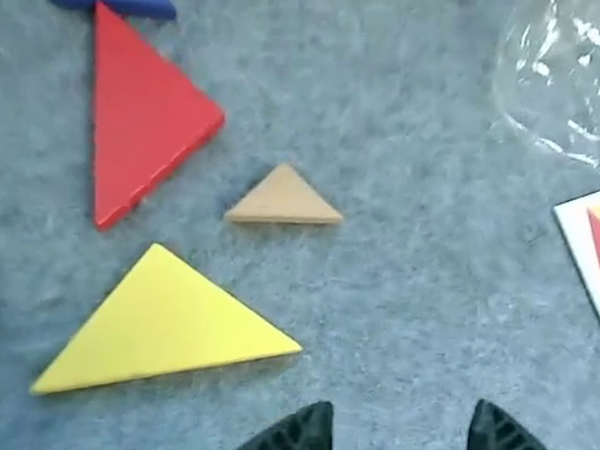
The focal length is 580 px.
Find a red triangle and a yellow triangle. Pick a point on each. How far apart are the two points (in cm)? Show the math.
Red triangle: pixel (154, 118), depth ≈ 23.5 cm
Yellow triangle: pixel (166, 322), depth ≈ 22.2 cm
Difference across the image ≈ 8.2 cm
Depth difference = 23.5 - 22.2 = 1.3 cm
Straight-line distance = sqrt(difference across the image^2 + depth difference^2) = sqrt(8.2^2 + 1.3^2) = 8.3 cm
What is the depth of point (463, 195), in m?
0.275
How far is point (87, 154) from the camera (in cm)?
23.4
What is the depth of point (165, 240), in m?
0.234
